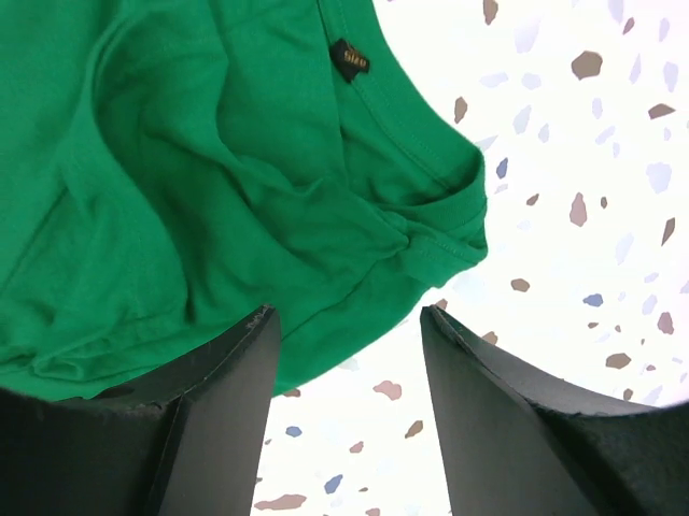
For the small dark neck tag to end up at the green cloth seen at <199, 174>, does it shift right or left? Format: JSON
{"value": "left"}
After the gripper moves 200 mm in its pointing direction, are the fingertips beyond the point level with the small dark neck tag? Format: JSON
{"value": true}
Moving forward 150 mm, would the gripper's fingertips stop short of the green cloth seen at <199, 174>? Format: JSON
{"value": false}
With respect to the picture, does the green cloth seen at <199, 174> head down or up to reach the small dark neck tag? Format: JSON
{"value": "up"}
